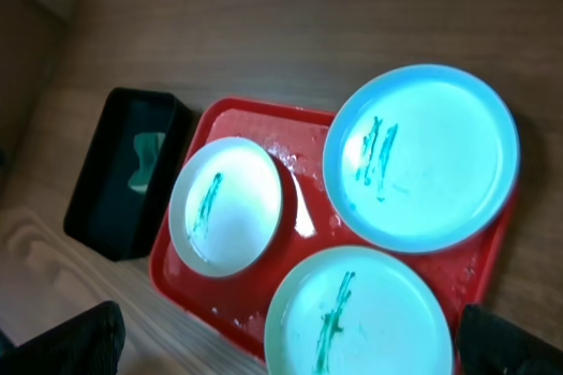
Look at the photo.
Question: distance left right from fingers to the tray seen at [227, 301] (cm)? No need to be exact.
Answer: About 8 cm left.

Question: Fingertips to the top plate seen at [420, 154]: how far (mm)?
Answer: Around 298 mm to the top plate seen at [420, 154].

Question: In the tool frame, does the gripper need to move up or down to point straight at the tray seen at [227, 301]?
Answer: In the gripper's frame, pointing straight at the tray seen at [227, 301] requires the gripper to move down.

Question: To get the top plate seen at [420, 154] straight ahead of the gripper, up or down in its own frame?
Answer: In the gripper frame, the vertical direction toward the top plate seen at [420, 154] is down.

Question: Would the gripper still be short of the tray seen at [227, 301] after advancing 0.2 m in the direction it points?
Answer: yes

